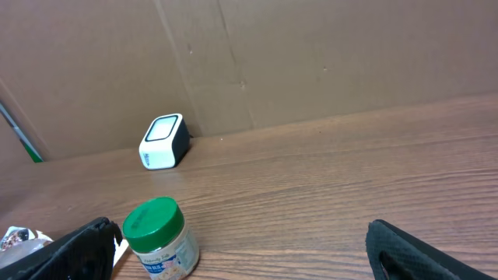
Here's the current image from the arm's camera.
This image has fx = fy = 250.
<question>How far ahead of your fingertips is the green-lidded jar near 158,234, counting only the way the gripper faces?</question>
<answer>128 mm ahead.</answer>
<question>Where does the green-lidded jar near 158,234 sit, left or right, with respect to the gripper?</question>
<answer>Left for the green-lidded jar near 158,234.</answer>
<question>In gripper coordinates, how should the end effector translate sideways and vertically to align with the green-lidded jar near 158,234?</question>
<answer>Go 95 mm to the left and 132 mm down.</answer>
